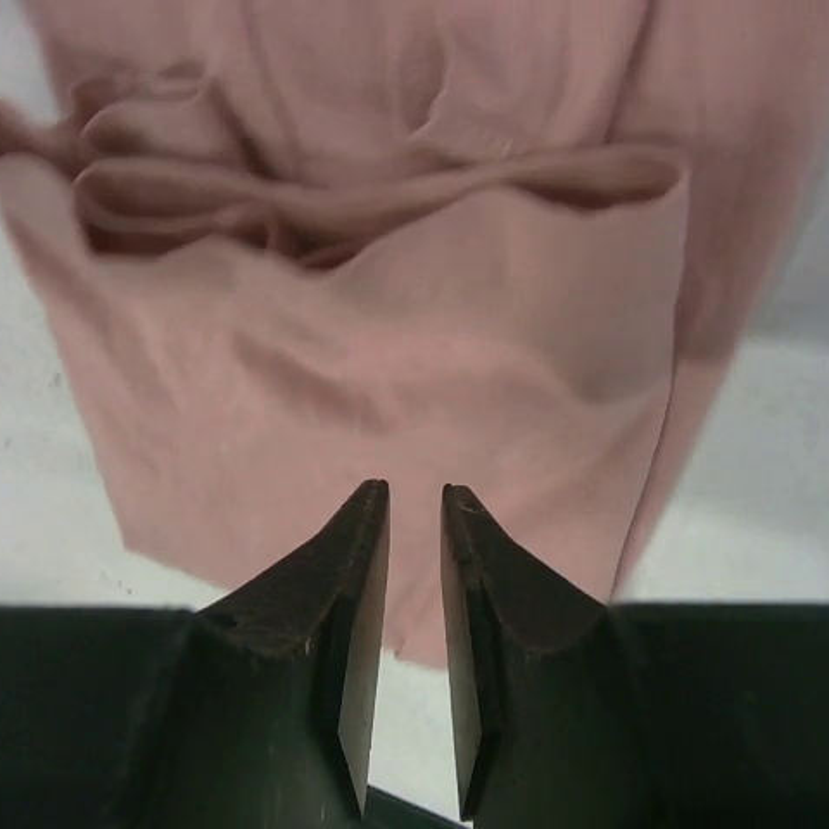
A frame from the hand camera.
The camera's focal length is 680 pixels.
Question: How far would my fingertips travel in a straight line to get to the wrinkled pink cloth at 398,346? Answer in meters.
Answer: Around 0.056m.

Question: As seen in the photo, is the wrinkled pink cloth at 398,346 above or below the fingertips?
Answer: Above.

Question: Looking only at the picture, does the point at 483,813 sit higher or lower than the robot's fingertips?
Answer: Lower.

